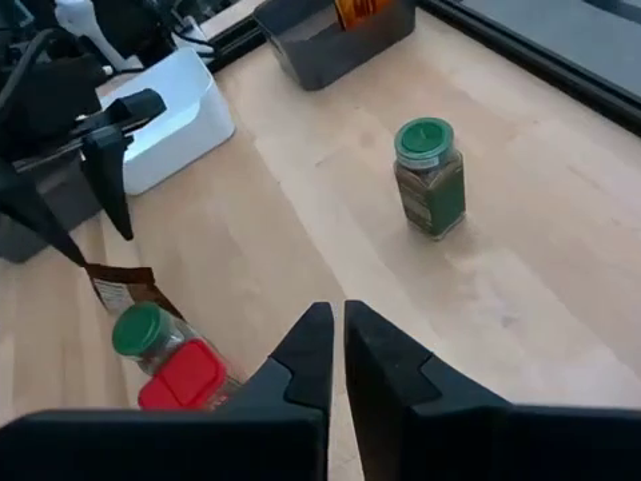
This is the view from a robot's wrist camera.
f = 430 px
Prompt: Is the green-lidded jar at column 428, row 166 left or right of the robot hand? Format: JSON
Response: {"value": "right"}

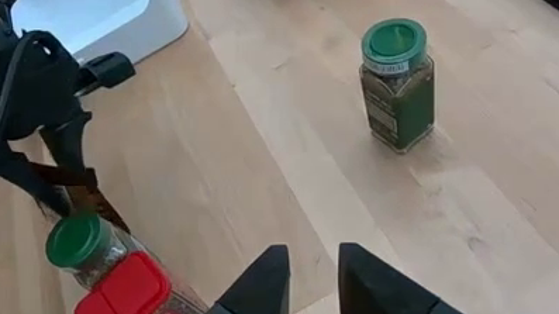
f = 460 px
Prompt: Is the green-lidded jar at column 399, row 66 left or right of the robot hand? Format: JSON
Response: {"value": "right"}

